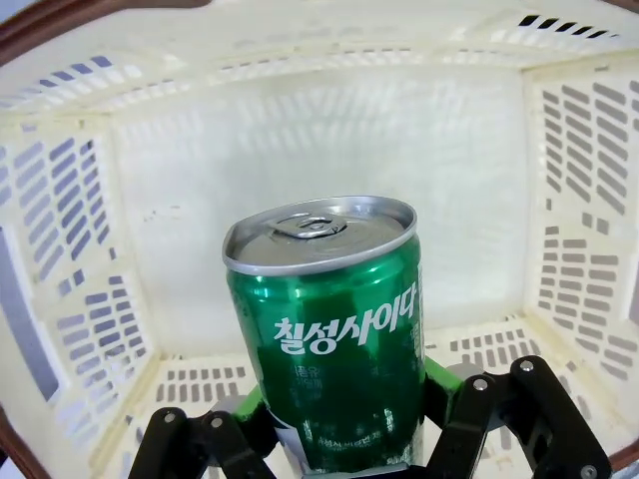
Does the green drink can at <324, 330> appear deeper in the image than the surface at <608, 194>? No
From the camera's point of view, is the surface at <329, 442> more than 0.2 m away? No
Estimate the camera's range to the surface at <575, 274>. 0.231 m
